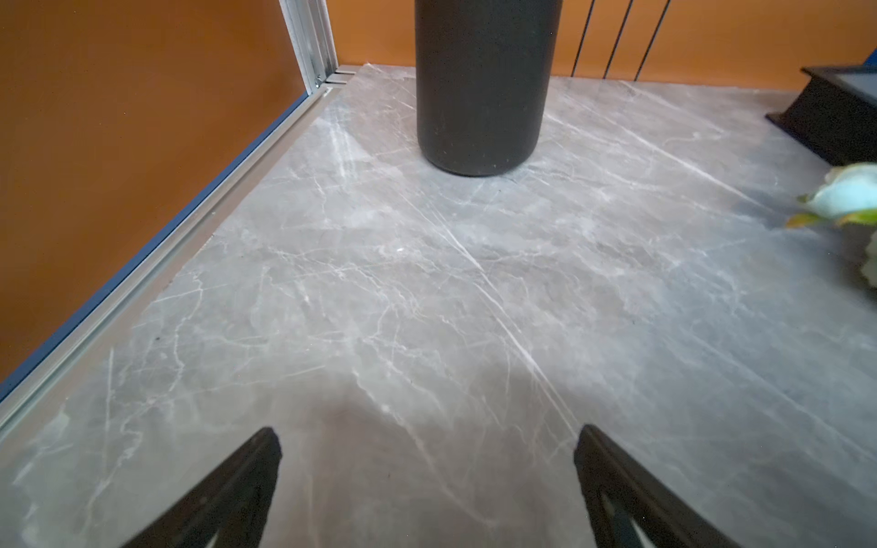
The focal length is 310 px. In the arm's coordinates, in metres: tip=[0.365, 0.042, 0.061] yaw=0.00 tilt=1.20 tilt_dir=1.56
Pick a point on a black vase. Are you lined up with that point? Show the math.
Black vase: at (478, 86)
Spot straight below the gripper: (429, 471)
Gap right in the picture: about 0.032 m
Gap up in the picture: about 0.183 m
Picture right, in the arm's axes = (cos(yaw), sin(yaw)) = (cos(0.00), sin(0.00)) = (1.000, 0.000)
Picture up, in the arm's axes = (-sin(yaw), cos(yaw)) = (0.000, 1.000)
Move = gap right * picture right + gap up * picture up = 0.032 * (1.000, 0.000) + 0.183 * (0.000, 1.000) = (0.032, 0.183) m
Target = tip + move = (0.365, 0.042) + (0.032, 0.183) = (0.397, 0.225) m
Distance to move = sqrt(0.032^2 + 0.183^2) = 0.186 m
Lined up (within 0.02 m)? 0.186 >= 0.02, so no
